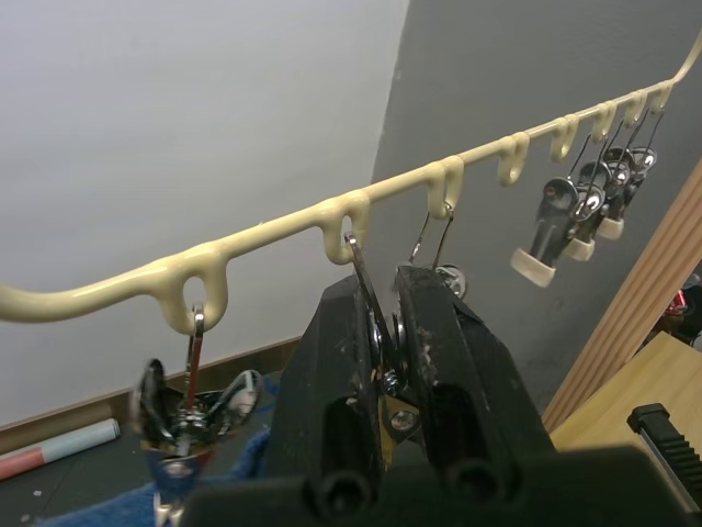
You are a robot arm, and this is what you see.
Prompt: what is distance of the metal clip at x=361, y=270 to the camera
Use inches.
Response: 4.2 inches

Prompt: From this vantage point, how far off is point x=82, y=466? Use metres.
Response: 0.850 metres

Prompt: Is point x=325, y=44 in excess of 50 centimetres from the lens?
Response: yes

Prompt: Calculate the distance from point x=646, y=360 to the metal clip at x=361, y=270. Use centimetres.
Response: 48.7 centimetres

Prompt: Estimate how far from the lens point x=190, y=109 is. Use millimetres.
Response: 678 millimetres

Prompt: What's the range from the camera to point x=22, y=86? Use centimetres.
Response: 54.5 centimetres

